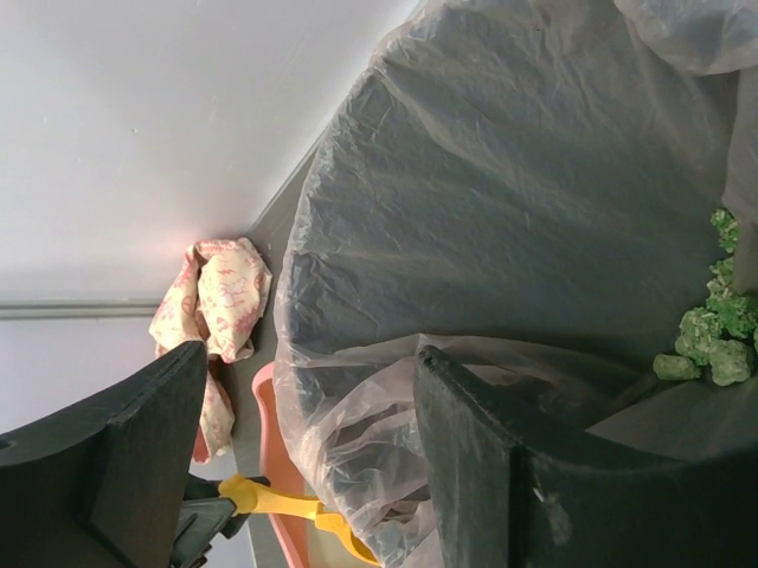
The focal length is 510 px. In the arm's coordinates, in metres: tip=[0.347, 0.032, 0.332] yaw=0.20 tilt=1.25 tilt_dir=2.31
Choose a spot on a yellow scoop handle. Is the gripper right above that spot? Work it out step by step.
Yellow scoop handle: pixel (280, 502)
Spot straight below the gripper: (685, 340)
Gap right in the image ~ -0.299 m
Gap up in the image ~ -0.152 m
Image right, in the arm's axes = (cos(yaw), sin(yaw)) = (cos(0.20), sin(0.20)) = (0.980, 0.199)
Image up, in the arm's axes = (-sin(yaw), cos(yaw)) = (-0.199, 0.980)
Move = gap right * image right + gap up * image up = -0.299 * (0.980, 0.199) + (-0.152) * (-0.199, 0.980) = (-0.263, -0.208) m
Target = tip + move = (0.347, 0.032) + (-0.263, -0.208) = (0.084, -0.176) m
Length of the move = sqrt((-0.263)**2 + (-0.208)**2) = 0.335 m
Lined up (within 0.02 m)? 0.335 >= 0.02, so no
